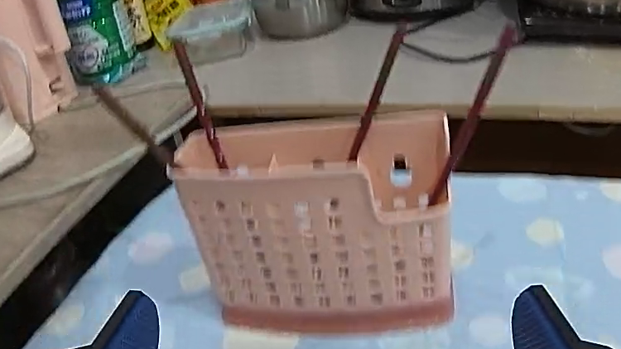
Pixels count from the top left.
If the dark red chopstick near (x=459, y=146) had to be moved to sit on the centre marker, should it go left or right?
a: right b: left
b
Which sits closer to the frame's right border: the dark red chopstick near (x=459, y=146) or the dark brown chopstick near (x=178, y=48)?
a: the dark red chopstick b: the dark brown chopstick
a
